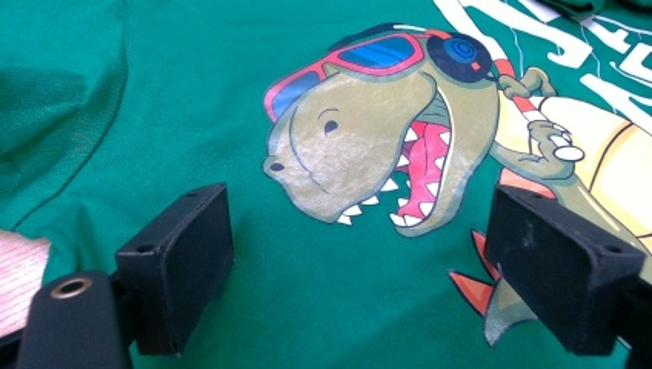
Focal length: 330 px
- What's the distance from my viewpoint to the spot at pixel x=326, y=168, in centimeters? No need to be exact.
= 12
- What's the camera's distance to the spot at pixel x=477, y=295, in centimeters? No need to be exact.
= 10
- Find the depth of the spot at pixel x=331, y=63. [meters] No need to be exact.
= 0.14
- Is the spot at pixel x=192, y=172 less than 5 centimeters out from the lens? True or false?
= false
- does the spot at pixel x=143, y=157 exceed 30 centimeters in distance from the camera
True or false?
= false
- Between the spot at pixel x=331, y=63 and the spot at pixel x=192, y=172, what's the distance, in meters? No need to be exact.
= 0.07
